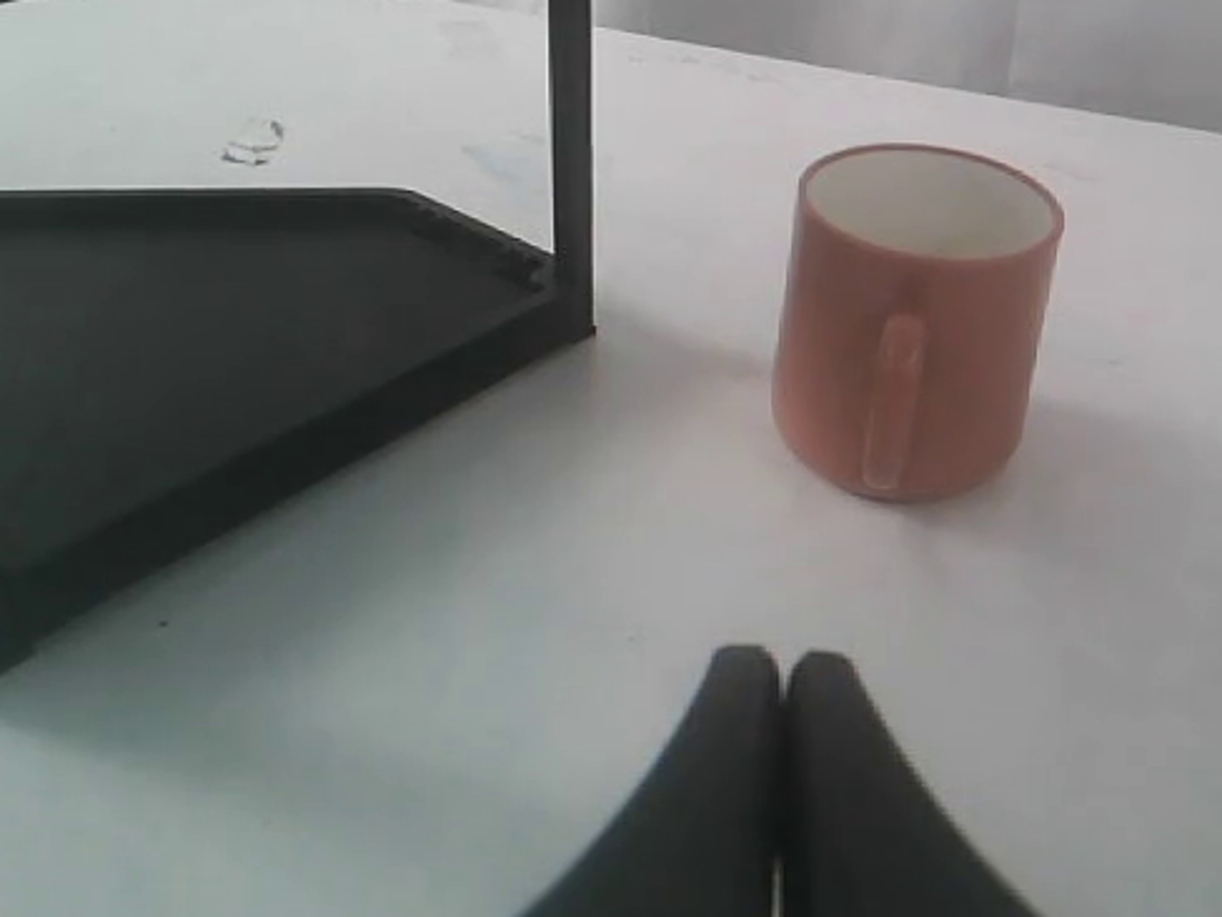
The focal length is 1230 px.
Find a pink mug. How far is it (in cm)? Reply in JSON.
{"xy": [922, 246], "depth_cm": 35.9}
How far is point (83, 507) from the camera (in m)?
0.35
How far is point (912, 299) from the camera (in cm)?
34.8
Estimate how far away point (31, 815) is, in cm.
28.4
